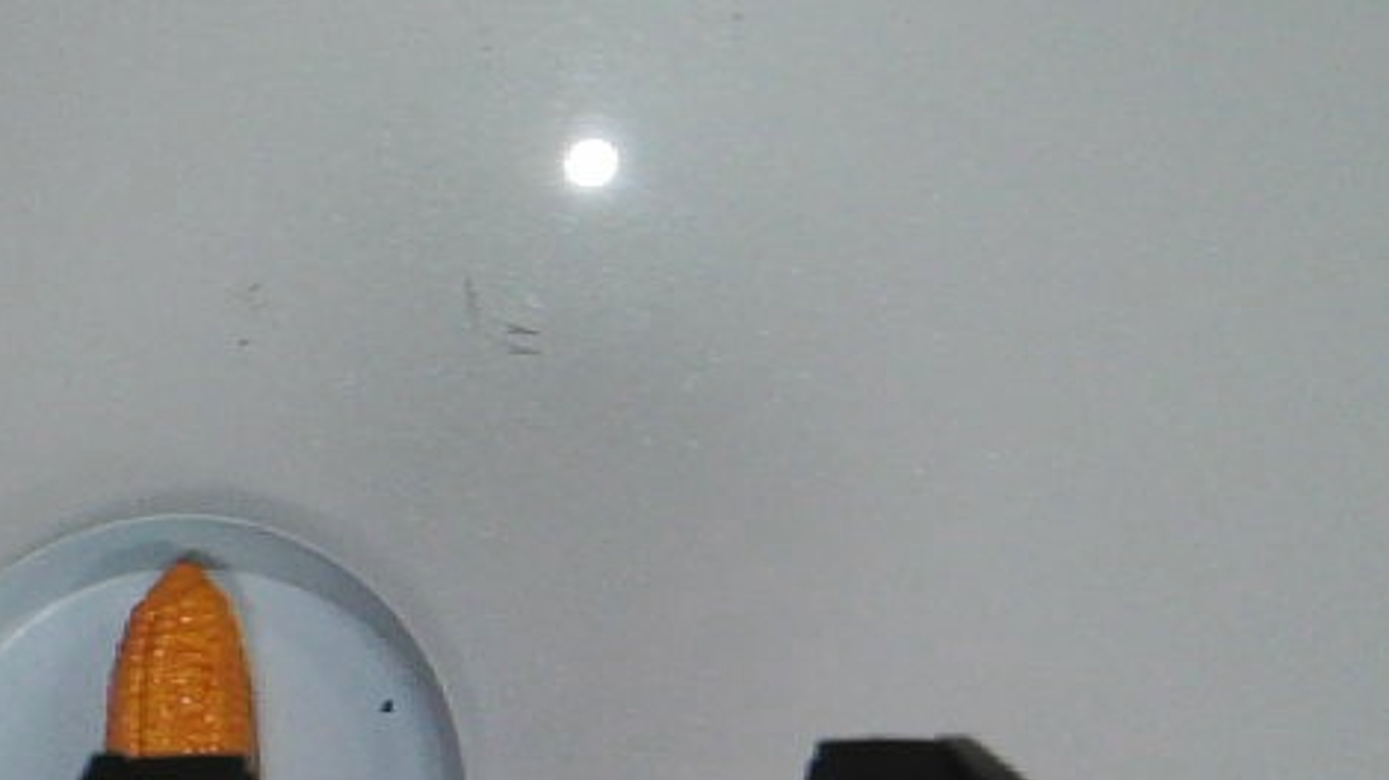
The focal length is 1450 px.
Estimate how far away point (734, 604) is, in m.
0.443
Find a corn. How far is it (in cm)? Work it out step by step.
Position in the image: (184, 686)
Opposite edges: (121, 658), (245, 660)
Size in pixels = √((245 - 121)² + (660 - 658)²) = 124 px
Physical size ≈ 3.5 cm
Distance from the camera = focal length × physical size / size in pixels = 1450 × 3.5 / 124 = 40.9 cm
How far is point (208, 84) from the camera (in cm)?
50.1
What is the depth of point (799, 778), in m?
0.427
